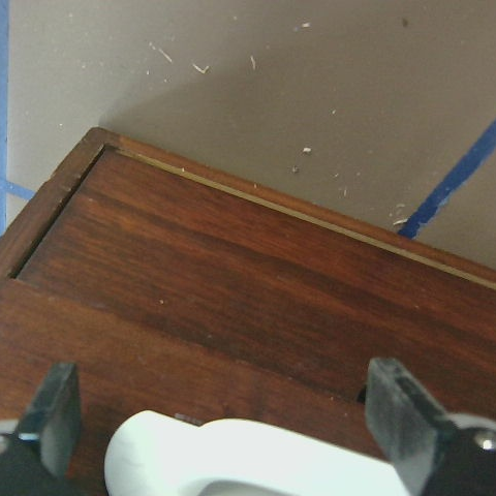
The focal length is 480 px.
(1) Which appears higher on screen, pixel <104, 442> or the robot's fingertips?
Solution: the robot's fingertips
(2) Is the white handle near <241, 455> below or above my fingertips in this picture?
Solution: below
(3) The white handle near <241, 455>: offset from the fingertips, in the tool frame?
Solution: right 0.7 centimeters, then down 3.7 centimeters, then forward 0.5 centimeters
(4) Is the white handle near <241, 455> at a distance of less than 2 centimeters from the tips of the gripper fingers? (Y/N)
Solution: N
